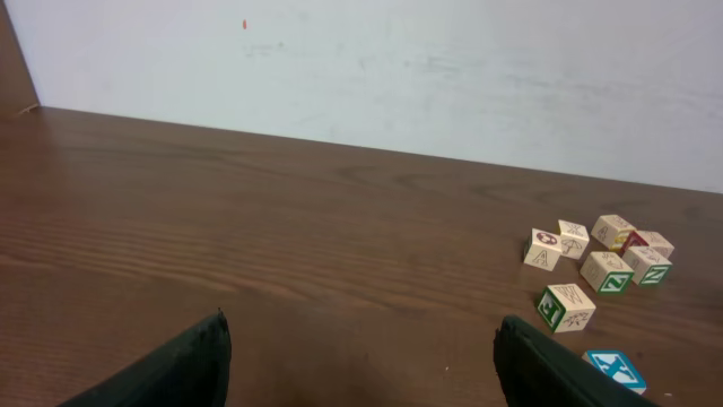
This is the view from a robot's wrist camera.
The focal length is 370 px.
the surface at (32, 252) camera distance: 33 cm.
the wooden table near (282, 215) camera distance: 42 cm.
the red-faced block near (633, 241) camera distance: 42 cm.
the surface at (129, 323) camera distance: 28 cm.
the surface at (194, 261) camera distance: 34 cm.
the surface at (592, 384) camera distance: 6 cm.
